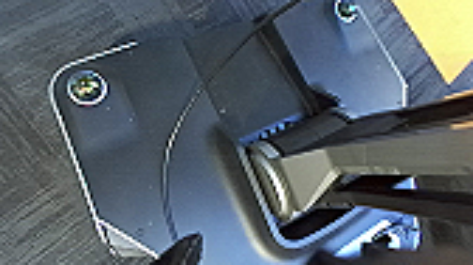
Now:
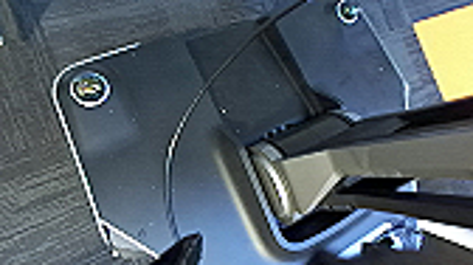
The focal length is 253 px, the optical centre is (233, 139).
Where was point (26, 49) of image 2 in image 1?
out of view
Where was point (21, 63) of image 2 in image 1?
out of view
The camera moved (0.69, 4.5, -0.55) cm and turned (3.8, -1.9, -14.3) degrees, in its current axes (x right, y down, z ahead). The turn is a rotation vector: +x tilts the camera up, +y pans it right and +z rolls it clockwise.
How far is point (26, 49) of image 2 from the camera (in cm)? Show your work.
Same point in image 1: out of view, so can't triangulate
Estimated depth ≈ 60.0 cm
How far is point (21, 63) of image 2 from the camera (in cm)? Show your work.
Same point in image 1: out of view, so can't triangulate
Estimated depth ≈ 59.3 cm
